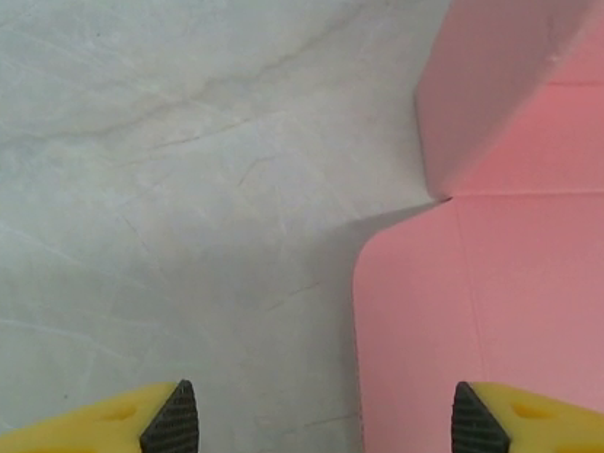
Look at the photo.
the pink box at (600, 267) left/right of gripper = right
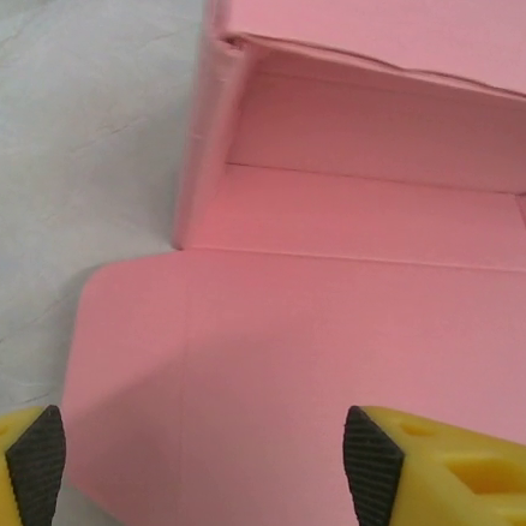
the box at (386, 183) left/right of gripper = right
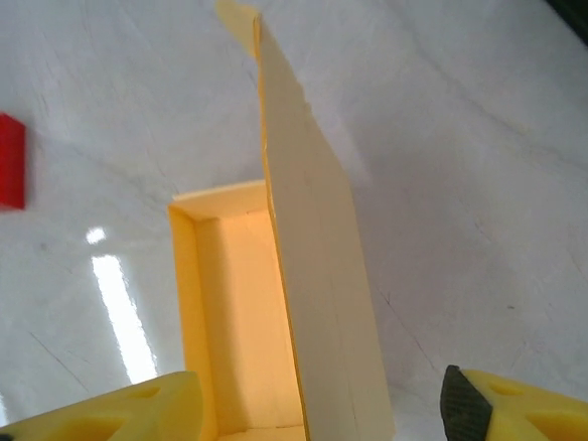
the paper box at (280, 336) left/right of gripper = left
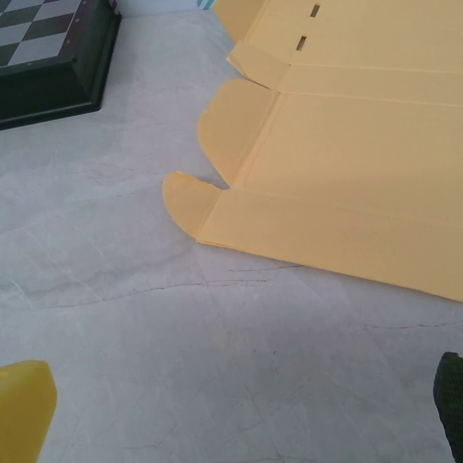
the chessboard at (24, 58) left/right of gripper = left
